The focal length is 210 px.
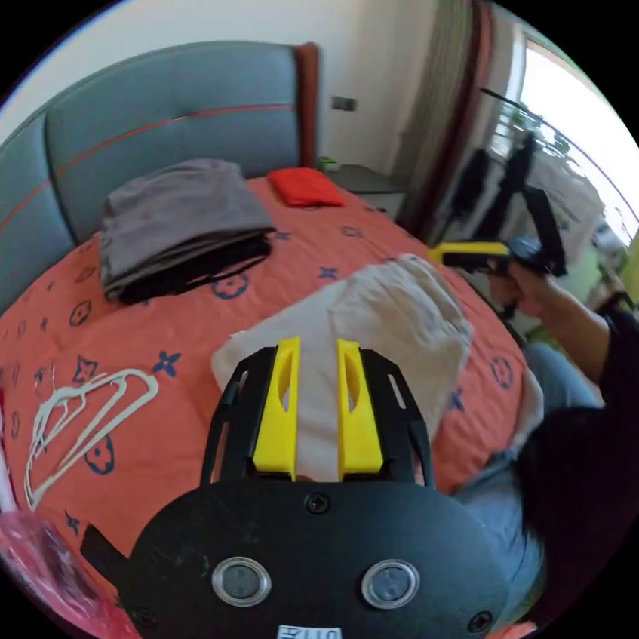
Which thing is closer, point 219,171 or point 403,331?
point 403,331

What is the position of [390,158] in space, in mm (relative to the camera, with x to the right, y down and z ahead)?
(480, -1083, 1163)

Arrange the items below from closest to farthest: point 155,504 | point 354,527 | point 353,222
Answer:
point 354,527 → point 155,504 → point 353,222

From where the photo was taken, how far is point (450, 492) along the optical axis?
19.7 centimetres

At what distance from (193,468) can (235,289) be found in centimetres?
27.9

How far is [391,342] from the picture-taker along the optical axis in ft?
0.866

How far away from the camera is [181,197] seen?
314 millimetres

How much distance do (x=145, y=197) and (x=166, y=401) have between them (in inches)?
15.79

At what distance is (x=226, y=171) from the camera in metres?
0.369

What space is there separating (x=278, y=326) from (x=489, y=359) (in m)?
0.399

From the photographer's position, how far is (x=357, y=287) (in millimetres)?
296

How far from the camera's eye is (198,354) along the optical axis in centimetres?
26.4

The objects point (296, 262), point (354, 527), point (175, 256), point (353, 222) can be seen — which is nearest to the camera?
point (354, 527)

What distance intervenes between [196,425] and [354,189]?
95.8cm

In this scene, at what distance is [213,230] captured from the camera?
0.305 meters

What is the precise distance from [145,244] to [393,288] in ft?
1.283

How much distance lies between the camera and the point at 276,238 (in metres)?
0.447

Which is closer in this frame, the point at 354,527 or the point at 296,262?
the point at 354,527

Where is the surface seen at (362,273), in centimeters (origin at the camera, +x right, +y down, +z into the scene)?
(6.5, -7.0, 31.4)

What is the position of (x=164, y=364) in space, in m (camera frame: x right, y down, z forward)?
(-0.217, 0.059, 0.243)

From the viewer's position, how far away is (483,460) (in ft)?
0.739

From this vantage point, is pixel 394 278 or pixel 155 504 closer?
pixel 155 504

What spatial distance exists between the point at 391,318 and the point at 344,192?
1.935ft
